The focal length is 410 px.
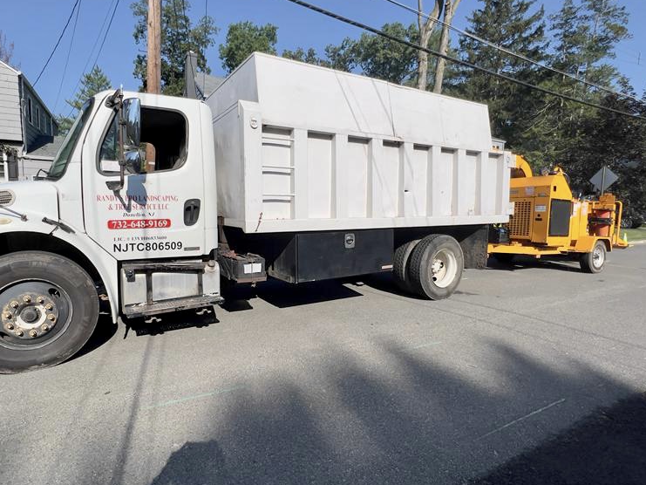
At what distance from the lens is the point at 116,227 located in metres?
3.88

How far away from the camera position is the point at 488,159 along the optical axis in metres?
7.02

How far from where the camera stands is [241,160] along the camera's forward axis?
449cm

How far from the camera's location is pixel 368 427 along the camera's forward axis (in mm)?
2848

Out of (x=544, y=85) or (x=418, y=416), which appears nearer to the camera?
(x=418, y=416)

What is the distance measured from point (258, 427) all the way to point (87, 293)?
2.10 meters

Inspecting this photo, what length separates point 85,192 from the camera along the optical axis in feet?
12.3

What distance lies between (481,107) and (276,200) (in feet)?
13.7

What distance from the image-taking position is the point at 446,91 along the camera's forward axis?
38.4 m

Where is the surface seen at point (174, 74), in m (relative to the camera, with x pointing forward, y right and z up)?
(26.66, -9.91, 11.16)

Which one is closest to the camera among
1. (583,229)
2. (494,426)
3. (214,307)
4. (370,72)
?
(494,426)

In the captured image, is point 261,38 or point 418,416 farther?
point 261,38

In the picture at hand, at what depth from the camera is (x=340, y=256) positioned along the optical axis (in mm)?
5393

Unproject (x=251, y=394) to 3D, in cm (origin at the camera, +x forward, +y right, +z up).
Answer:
(326, -58, -121)

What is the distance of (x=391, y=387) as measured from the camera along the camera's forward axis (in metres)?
3.47

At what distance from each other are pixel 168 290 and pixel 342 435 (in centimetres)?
238

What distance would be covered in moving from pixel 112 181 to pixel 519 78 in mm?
36604

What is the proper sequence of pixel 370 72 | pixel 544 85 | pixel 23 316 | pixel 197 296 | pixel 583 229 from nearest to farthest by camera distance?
pixel 23 316 → pixel 197 296 → pixel 583 229 → pixel 544 85 → pixel 370 72

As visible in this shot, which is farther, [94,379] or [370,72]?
[370,72]

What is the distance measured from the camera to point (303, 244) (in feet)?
16.5

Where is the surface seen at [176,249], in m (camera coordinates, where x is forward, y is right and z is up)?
(4.25, -1.56, -0.08)

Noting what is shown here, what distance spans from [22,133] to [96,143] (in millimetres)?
18302

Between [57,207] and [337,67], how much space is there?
175 feet
